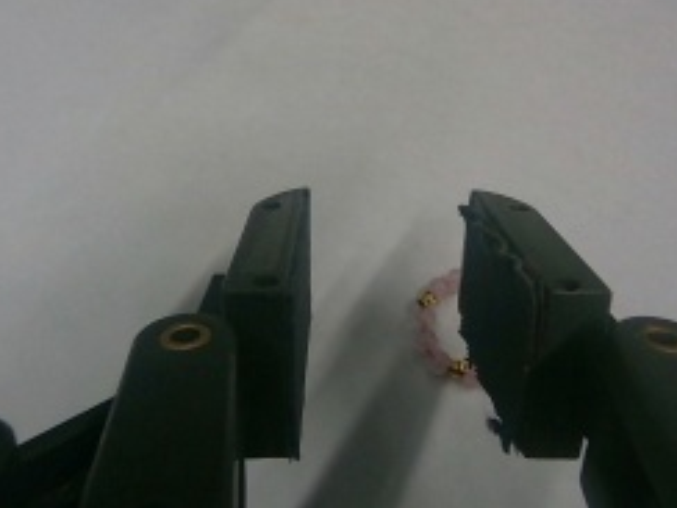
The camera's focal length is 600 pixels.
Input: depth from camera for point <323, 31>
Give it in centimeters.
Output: 15.6 cm.
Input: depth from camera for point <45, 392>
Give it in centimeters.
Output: 10.8 cm.
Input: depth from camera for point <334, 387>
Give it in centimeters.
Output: 11.4 cm.
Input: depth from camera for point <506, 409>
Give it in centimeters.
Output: 8.3 cm.
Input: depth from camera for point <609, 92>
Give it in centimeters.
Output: 15.5 cm.
